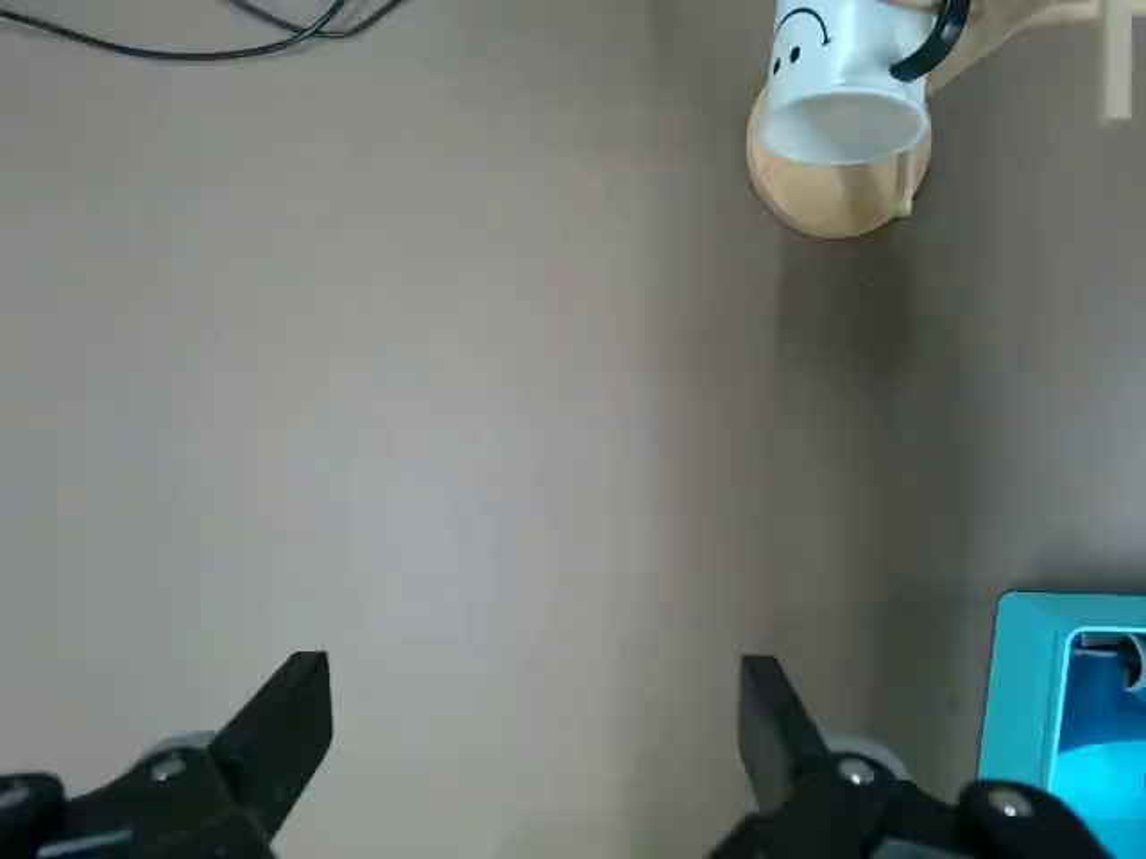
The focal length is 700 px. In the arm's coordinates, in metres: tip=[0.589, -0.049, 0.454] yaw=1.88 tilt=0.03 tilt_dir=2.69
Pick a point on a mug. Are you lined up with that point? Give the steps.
Mug: pixel (853, 61)
Going straight down, the gripper lands at: (565, 442)
Error right in the image ≈ 0.158 m
Error up in the image ≈ 0.227 m
Image right, in the arm's axes = (cos(yaw), sin(yaw)) = (cos(1.88), sin(1.88)) = (-0.304, 0.953)
Image up, in the arm's axes = (-sin(yaw), cos(yaw)) = (-0.953, -0.304)
Move = error right × image right + error up × image up = 0.158 × (-0.304, 0.953) + 0.227 × (-0.953, -0.304) = (-0.264, 0.082) m
Target = tip + move = (0.589, -0.049) + (-0.264, 0.082) = (0.325, 0.033) m
Length of the move = √((-0.264)² + 0.082²) = 0.276 m
Lined up (within 0.02 m)? 0.276 ≥ 0.02, so no
